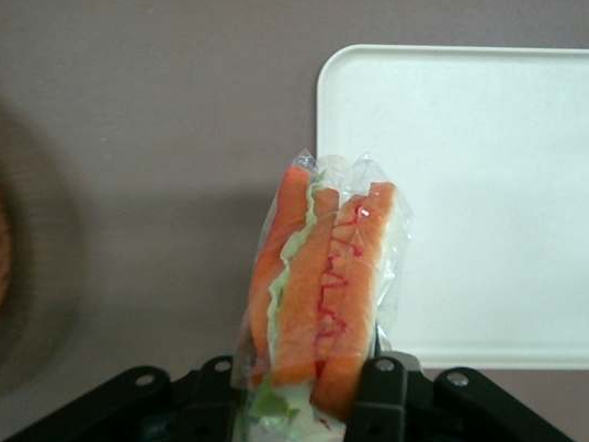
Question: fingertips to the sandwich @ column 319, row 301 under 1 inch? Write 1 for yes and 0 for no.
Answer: 0

